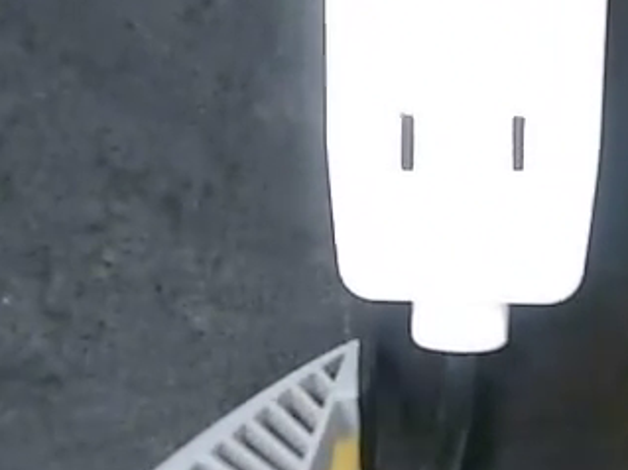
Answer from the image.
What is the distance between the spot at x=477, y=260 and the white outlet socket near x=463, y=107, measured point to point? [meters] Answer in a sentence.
The distance from the spot at x=477, y=260 to the white outlet socket near x=463, y=107 is 0.017 meters.
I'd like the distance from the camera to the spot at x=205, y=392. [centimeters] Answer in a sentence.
In this image, the depth of the spot at x=205, y=392 is roughly 12.6 centimeters.
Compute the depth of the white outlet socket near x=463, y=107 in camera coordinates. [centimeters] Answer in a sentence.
The white outlet socket near x=463, y=107 appears at a camera distance of 8.9 centimeters.
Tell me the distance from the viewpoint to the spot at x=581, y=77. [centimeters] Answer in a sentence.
In camera coordinates, the spot at x=581, y=77 has a depth of 8.7 centimeters.
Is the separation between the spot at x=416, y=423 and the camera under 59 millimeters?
no
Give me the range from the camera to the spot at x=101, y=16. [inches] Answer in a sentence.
The estimated depth of the spot at x=101, y=16 from the camera is 4.6 inches.
